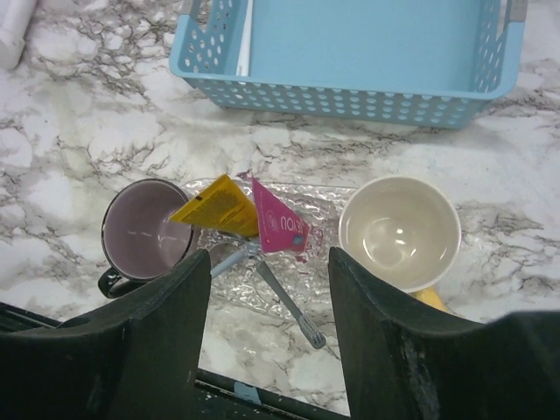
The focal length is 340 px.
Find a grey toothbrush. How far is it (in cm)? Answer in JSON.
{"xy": [308, 327], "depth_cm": 33.7}
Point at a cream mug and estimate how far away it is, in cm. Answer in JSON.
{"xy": [399, 227], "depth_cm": 32.6}
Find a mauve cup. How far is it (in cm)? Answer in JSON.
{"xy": [144, 244], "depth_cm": 34.9}
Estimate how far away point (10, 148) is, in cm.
46.1
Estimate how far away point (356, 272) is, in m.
0.110
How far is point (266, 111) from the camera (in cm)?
38.6
